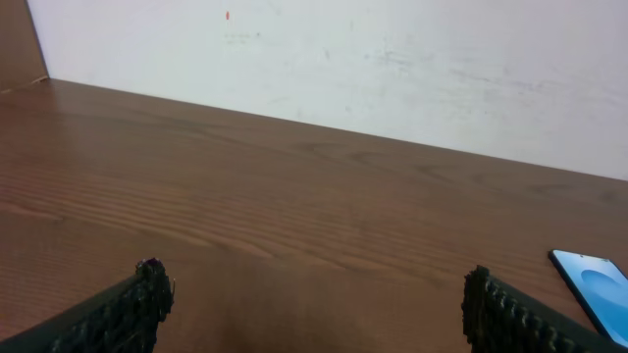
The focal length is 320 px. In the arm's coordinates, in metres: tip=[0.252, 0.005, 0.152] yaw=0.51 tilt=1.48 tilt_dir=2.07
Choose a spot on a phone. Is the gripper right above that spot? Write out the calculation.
Phone: at (596, 279)
Where the gripper would land: below the picture
Gap right in the picture ≈ 0.343 m
Gap up in the picture ≈ 0.182 m
Picture right, in the arm's axes = (cos(yaw), sin(yaw)) = (cos(0.51), sin(0.51)) = (0.873, 0.488)
Picture up, in the arm's axes = (-sin(yaw), cos(yaw)) = (-0.488, 0.873)
Move = gap right * picture right + gap up * picture up = 0.343 * (0.873, 0.488) + 0.182 * (-0.488, 0.873) = (0.211, 0.326) m
Goal = tip + move = (0.252, 0.005) + (0.211, 0.326) = (0.463, 0.331) m
Length of the move = sqrt(0.211^2 + 0.326^2) = 0.388 m
Lined up (within 0.02 m)? 0.388 >= 0.02, so no
